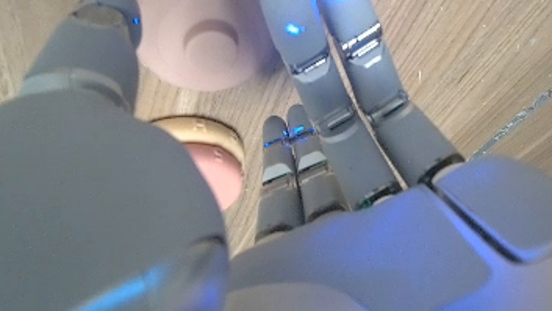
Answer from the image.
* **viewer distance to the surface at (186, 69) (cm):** 19
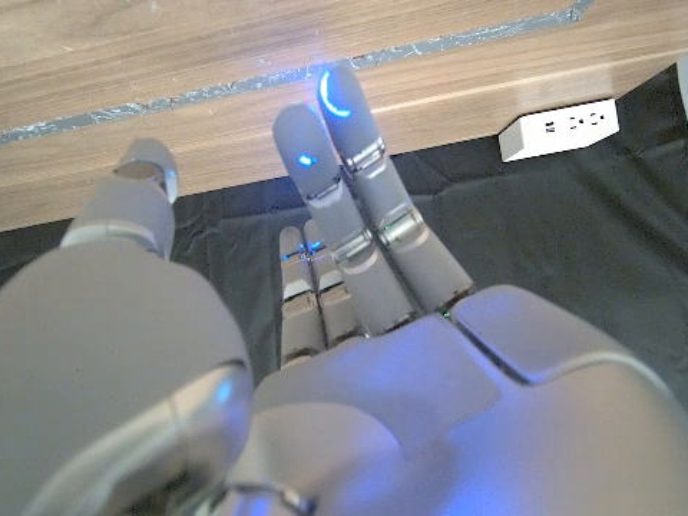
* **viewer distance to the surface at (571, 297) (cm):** 50
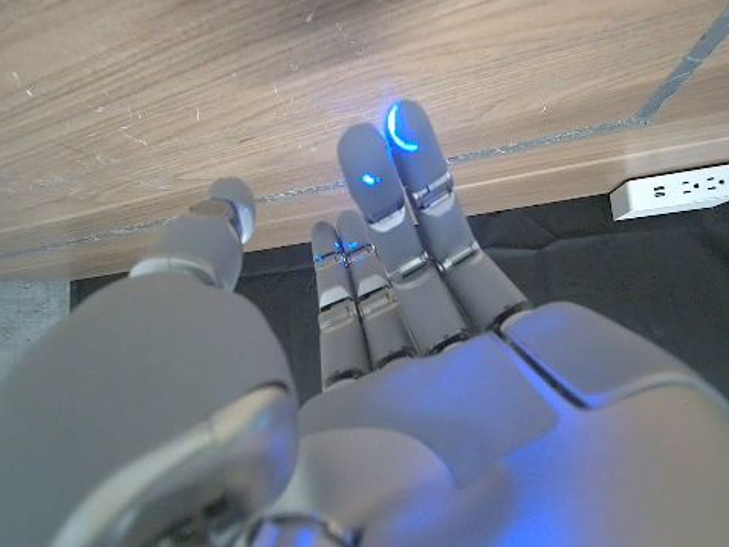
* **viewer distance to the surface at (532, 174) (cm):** 44
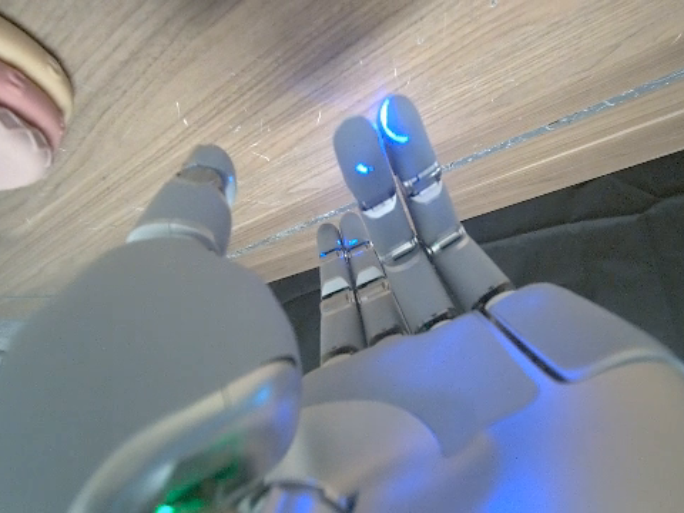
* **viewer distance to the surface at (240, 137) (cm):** 27
